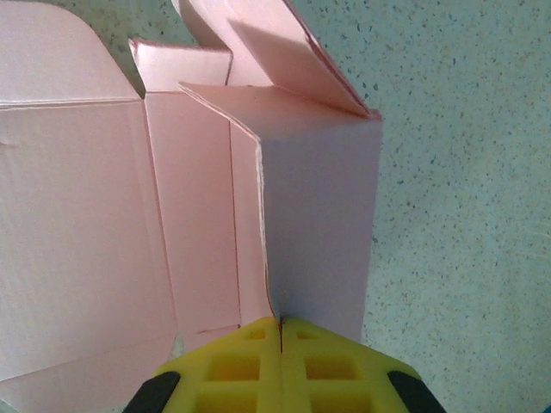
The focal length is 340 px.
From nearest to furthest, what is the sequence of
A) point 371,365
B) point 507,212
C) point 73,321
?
point 371,365 < point 73,321 < point 507,212

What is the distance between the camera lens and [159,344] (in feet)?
0.684

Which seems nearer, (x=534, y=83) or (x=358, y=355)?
(x=358, y=355)

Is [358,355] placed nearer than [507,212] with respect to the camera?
Yes

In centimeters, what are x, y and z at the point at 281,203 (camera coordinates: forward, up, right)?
(7.7, 0.1, 0.1)

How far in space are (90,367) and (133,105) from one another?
0.153m

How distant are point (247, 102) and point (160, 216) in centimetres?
11.0

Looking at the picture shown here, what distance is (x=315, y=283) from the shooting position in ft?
0.306

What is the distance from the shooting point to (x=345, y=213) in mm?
90

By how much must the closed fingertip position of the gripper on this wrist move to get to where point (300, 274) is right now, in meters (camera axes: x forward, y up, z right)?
(-0.005, 0.018, 0.005)

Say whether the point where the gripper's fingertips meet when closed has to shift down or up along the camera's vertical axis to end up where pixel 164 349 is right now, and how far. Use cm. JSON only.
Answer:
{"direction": "down", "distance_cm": 5.4}

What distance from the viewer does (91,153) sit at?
160 millimetres

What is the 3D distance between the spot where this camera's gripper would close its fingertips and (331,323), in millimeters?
19

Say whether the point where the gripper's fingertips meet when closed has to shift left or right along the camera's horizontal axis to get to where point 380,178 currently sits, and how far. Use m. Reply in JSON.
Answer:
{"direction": "right", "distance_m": 0.073}

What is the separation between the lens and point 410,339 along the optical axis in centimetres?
30.4

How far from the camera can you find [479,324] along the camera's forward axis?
341 mm

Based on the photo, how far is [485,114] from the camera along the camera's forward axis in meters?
0.264

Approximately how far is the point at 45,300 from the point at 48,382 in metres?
0.052

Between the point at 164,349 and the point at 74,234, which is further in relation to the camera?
the point at 164,349

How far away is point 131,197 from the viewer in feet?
0.568

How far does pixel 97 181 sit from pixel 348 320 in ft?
0.440

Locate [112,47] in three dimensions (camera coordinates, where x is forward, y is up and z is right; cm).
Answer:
(15.9, 7.7, -7.8)

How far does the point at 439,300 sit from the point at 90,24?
0.326m

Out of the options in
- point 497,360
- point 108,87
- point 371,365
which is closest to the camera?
point 371,365

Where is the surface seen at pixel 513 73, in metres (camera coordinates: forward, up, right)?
(0.264, 0.108, 0.187)

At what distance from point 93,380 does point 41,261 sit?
82 millimetres

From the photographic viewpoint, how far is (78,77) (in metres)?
0.148
